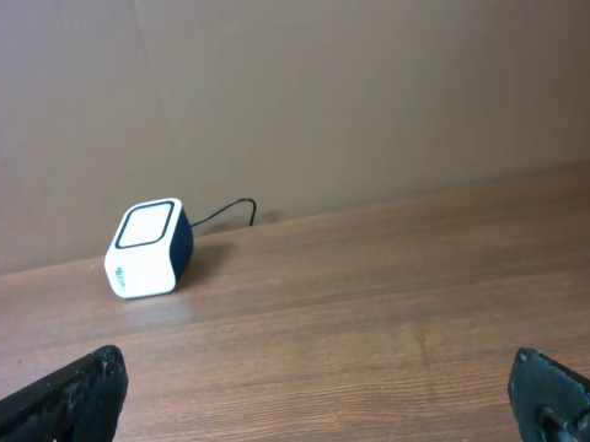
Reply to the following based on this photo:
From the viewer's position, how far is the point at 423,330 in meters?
0.35

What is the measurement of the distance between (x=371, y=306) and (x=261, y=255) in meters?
0.20

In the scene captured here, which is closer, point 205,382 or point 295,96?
point 205,382

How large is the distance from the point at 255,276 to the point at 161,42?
33.8 centimetres

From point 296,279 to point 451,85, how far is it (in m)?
0.35

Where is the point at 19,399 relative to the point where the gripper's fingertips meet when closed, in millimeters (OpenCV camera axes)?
(-51, -5, -26)

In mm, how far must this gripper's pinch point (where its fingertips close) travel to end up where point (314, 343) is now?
292

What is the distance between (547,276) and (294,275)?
27.3cm

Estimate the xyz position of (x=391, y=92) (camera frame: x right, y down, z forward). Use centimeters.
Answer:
(13.7, -18.2, 55.5)

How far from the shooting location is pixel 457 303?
373 millimetres

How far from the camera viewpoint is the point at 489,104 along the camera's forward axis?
0.56 metres

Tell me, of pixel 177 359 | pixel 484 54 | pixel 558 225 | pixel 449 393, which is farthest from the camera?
pixel 484 54

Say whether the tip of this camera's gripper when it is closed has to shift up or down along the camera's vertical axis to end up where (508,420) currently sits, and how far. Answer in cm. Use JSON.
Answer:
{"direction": "down", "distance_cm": 10.1}

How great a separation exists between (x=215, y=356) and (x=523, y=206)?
42.3 centimetres

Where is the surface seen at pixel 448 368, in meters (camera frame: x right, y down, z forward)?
(0.122, 0.118, 0.310)

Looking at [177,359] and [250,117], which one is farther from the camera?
[250,117]

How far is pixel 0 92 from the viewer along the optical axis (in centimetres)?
58.6

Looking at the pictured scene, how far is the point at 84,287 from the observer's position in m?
0.59

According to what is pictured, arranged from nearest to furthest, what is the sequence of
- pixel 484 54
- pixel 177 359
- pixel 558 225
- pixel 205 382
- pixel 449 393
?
pixel 449 393
pixel 205 382
pixel 177 359
pixel 558 225
pixel 484 54

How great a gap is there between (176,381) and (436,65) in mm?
500

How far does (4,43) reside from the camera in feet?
1.82

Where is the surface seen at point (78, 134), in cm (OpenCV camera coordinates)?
(-32.1, -12.9, 60.8)

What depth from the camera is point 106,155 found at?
24.43 inches

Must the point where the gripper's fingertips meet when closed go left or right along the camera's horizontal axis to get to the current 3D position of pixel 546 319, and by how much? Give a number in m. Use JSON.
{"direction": "right", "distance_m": 0.211}

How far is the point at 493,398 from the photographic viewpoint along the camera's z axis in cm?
27.7

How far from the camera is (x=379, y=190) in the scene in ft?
2.04

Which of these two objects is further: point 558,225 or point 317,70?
point 317,70
